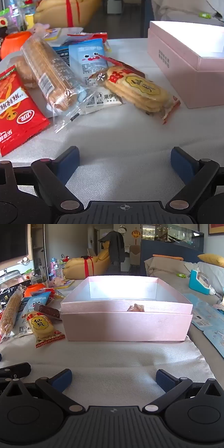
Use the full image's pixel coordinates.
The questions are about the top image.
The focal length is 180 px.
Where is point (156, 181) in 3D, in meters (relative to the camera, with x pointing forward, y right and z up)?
(0.136, 0.035, -0.056)

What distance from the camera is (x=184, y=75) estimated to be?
0.210 meters

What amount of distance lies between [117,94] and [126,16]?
365.2cm

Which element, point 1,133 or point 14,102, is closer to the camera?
point 1,133

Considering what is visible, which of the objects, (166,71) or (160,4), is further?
(160,4)

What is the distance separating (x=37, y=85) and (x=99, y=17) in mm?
3685

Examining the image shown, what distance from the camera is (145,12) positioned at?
1.727 metres

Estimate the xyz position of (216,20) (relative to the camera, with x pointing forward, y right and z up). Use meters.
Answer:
(1.183, 0.834, 0.737)

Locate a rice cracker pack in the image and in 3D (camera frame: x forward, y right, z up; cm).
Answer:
[141, 89], at (19.2, 3.1, 2.3)

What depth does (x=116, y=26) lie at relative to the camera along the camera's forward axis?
2.780 metres

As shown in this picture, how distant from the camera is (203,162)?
0.094 meters

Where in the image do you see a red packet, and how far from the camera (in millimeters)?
(12, 109), 192 millimeters

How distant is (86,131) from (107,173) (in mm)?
54

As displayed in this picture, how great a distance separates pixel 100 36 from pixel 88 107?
0.491 ft

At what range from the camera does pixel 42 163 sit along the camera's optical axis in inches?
3.73

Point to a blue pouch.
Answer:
(87, 59)

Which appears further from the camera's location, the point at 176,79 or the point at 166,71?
the point at 166,71

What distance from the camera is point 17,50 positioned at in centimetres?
53.7

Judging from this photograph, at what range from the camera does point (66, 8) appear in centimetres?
153.0

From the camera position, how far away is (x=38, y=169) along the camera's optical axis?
0.285ft
